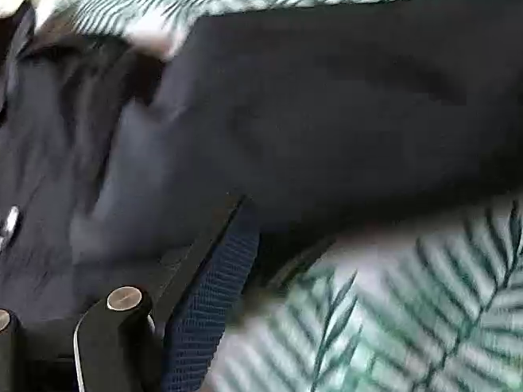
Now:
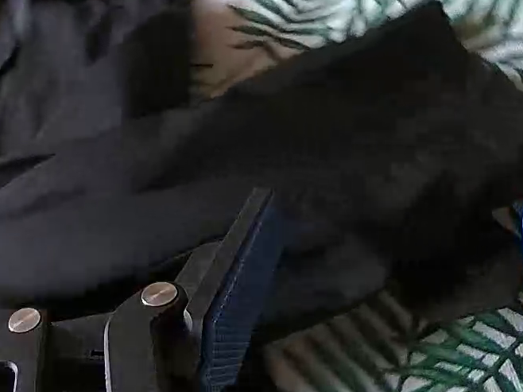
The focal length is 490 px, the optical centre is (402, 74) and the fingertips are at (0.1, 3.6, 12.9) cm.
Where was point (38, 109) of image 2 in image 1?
[24, 160]
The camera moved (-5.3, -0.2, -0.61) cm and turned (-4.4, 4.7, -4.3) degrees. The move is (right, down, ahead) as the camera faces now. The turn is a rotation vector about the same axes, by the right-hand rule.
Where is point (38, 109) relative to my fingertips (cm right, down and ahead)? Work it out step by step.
Match in image 1: (24, 160)
Lens distortion: too large to triangulate
Depth by eye ≈ 22.6 cm
Right of the camera ≈ -21.1 cm
Down from the camera ≈ 2.0 cm
From the fingertips = (right, down, depth) - fingertips = (-21.1, 2.0, 22.6) - (0.1, 3.6, 12.9) = (-21.2, -1.6, 9.7) cm
If I closed now, would that point be between the fingertips? no
